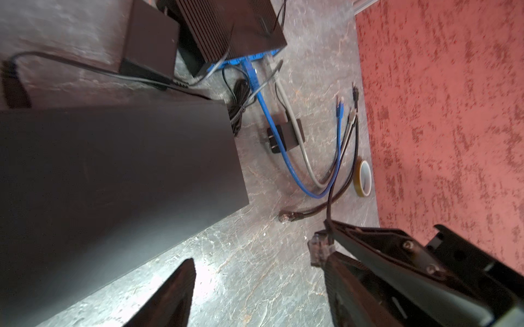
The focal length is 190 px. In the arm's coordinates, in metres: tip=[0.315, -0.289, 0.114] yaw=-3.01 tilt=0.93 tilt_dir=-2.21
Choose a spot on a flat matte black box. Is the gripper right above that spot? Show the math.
Flat matte black box: pixel (113, 184)
Going straight down, the gripper lands at: (192, 240)
Offset right in the image ≈ -0.055 m
Offset up in the image ≈ 0.042 m
Image right, in the arm's axes = (cos(yaw), sin(yaw)) = (cos(-3.01), sin(-3.01)) = (-0.991, -0.131)
Image up, in the arm's axes = (-sin(yaw), cos(yaw)) = (0.131, -0.991)
Move = offset right × image right + offset up × image up = -0.055 × (-0.991, -0.131) + 0.042 × (0.131, -0.991) = (0.060, -0.034) m
Target = tip + move = (0.315, -0.289) + (0.060, -0.034) = (0.375, -0.323) m
Distance to move = √(0.060² + (-0.034)²) = 0.069 m
Lined up (within 0.02 m)? 0.069 ≥ 0.02, so no
